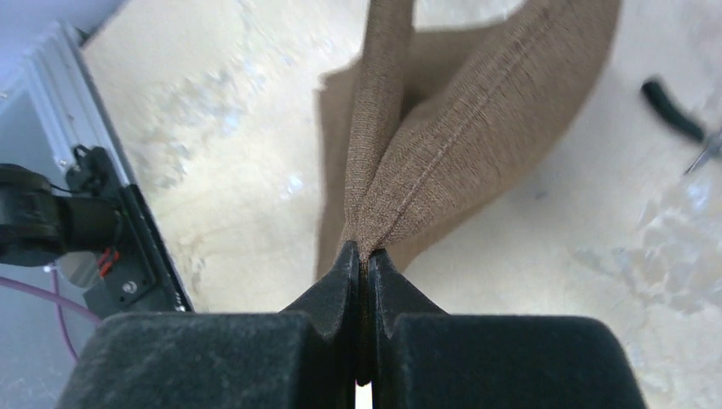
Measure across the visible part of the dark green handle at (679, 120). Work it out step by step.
Real size ≈ 5.9 cm
Edge pixels: (645, 82), (699, 142)
Size in pixels = √((699 − 645)² + (142 − 82)²) = 81 px
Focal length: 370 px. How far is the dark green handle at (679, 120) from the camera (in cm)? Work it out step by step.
Depth = focal length × real size ÷ size in pixels = 370 × 5.9 ÷ 81 = 27.0 cm
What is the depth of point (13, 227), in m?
0.318
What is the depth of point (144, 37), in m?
0.458
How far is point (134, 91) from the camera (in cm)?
45.8
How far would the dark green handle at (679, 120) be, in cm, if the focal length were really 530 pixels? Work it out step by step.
Depth = focal length × real size ÷ size in pixels = 530 × 5.9 ÷ 81 = 38.6 cm
